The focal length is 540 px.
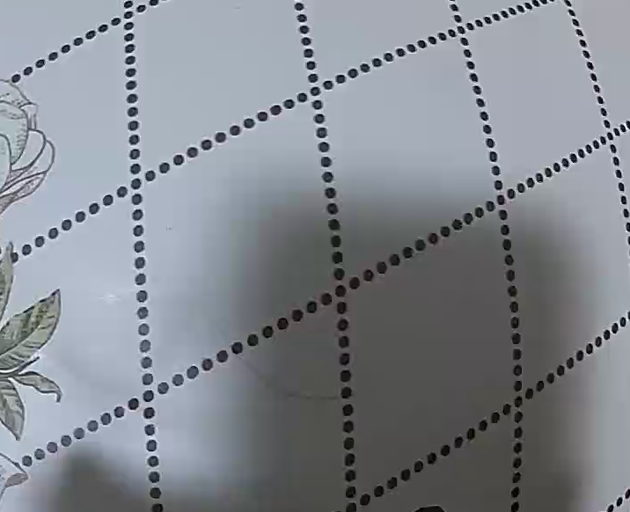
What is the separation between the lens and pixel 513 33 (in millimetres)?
183

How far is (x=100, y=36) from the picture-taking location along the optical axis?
160 millimetres

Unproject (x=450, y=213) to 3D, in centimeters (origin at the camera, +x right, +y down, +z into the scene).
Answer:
(4.3, -1.4, 16.6)

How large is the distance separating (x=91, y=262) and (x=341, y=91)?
3.68 inches

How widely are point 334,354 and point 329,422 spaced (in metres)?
0.020

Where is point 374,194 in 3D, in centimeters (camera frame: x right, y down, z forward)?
(1.8, -1.9, 16.3)

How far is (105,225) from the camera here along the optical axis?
15.0 cm

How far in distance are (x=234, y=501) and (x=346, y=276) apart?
0.072 meters

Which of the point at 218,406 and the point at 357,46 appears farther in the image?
the point at 357,46

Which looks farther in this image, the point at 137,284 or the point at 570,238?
the point at 570,238

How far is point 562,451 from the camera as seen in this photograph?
15.9 cm

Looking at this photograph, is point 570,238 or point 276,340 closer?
point 276,340

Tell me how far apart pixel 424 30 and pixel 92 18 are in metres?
0.112

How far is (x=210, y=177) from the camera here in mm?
156

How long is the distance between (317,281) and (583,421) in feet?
0.338

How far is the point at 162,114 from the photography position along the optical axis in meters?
0.158

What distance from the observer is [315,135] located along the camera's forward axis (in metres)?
0.163

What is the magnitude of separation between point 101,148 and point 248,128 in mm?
45

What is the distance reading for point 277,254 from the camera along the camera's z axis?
15.5 cm

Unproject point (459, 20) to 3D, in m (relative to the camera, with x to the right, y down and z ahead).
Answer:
(0.056, -0.086, 0.180)

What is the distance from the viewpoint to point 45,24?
0.159 metres
